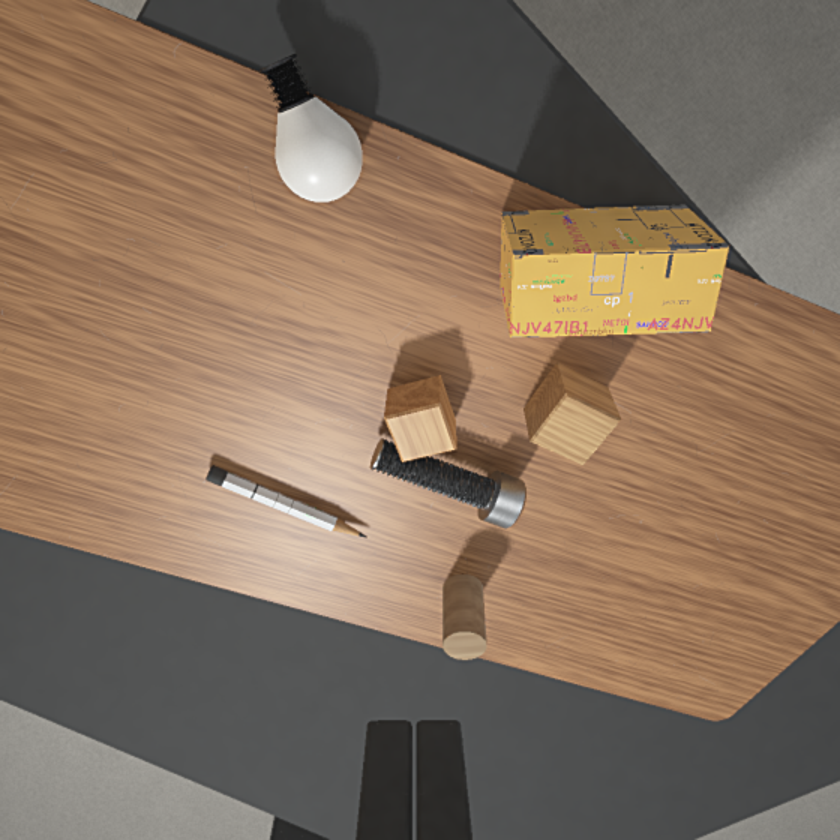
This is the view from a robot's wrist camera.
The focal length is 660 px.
how far forward along the approach axis is the bulb @ <311, 138> relative to the finger tips
I need it in cm. Leave out the unit.
17.6
How far does the point at <117, 242> sit to either side of the jaws in cm?
left: 14.6
Tell the distance of the fingers tips to the bolt @ <458, 483>. I need it in cm. Leave out the unit.
25.4
what correction lines the end effector up with the bulb @ <311, 138>? horizontal and vertical
I need it in cm.
left: 4.1; up: 14.0
